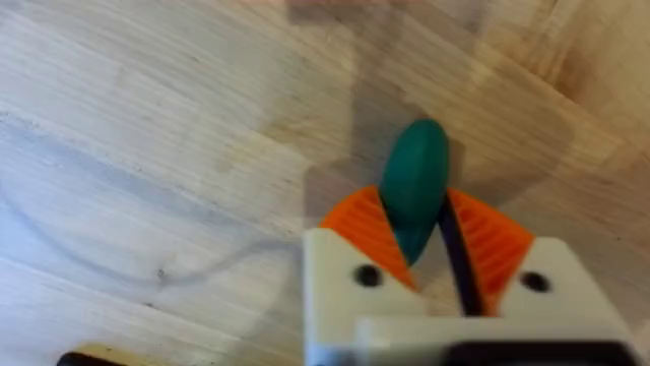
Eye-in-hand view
Prompt: From this vantage point, how far off is the spot at column 74, row 169? (in mm) No need to be exact. Return JSON.
Response: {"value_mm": 192}

Prompt: I wonder if the spot at column 602, row 54 is further away from the camera than the spot at column 151, row 350. Return JSON.
Response: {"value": false}

Prompt: From the camera's point of view, is the spot at column 307, row 32 more than 100 mm away? Return JSON.
Response: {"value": true}

Prompt: Depth of the spot at column 189, row 206 from the viewer? (in mm) No need to be exact. Return JSON.
Response: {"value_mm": 205}

Prompt: Length of the straight line joining the spot at column 74, row 169 and the spot at column 151, row 350? (in mm) No need to be exact. Return JSON.
Response: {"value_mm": 134}

Prompt: How far is it from the spot at column 314, row 204 over to the spot at column 602, row 54? (in mm) No need to be exact. Return JSON.
Response: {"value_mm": 163}

Prompt: How much distance separates the camera from the spot at column 475, row 106? (in mm) No need to be exact. Return JSON.
Response: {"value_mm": 189}

Prompt: From the camera, how far is the spot at column 314, row 204? (in mm) No need to be exact. Return JSON.
Response: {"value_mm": 209}

